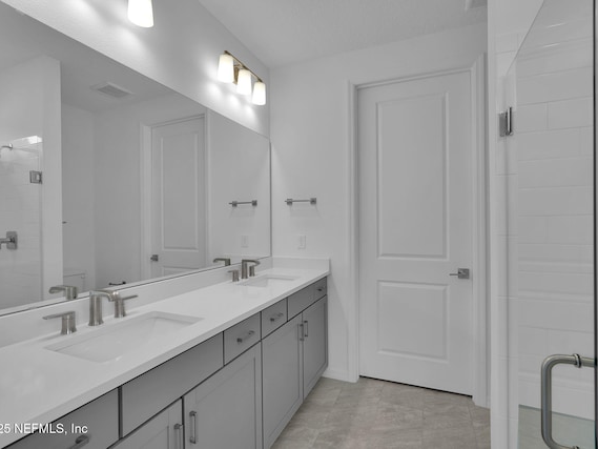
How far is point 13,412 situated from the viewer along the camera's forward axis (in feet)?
2.17

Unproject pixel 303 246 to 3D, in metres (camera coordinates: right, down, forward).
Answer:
(0.04, 0.18, 2.52)

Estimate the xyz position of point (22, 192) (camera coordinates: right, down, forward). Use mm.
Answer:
(-945, -108, 1103)

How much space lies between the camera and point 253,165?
2478 millimetres

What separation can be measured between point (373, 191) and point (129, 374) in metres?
1.98

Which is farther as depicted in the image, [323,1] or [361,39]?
[361,39]

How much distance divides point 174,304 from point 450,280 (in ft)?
5.86

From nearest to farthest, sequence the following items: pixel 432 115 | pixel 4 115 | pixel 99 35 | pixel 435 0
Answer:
pixel 4 115, pixel 99 35, pixel 435 0, pixel 432 115

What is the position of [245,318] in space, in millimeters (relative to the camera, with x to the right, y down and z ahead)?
(-222, 391, 1318)

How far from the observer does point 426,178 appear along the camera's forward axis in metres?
2.24

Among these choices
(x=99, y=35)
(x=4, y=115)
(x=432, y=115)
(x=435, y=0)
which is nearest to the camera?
(x=4, y=115)

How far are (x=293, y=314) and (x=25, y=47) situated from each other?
1.67 meters

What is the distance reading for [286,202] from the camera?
8.39ft

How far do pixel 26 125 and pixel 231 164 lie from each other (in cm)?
122

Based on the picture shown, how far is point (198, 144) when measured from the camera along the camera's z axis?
6.22 feet

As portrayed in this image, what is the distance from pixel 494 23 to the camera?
51.8 inches

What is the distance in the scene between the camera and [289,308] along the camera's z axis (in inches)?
72.5

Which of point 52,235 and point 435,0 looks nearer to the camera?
point 52,235

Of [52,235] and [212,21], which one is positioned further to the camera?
[212,21]

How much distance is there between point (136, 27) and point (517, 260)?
1.97m

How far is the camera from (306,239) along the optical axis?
251 cm

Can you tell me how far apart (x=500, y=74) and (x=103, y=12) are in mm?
1703

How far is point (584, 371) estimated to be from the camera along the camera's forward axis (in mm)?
793
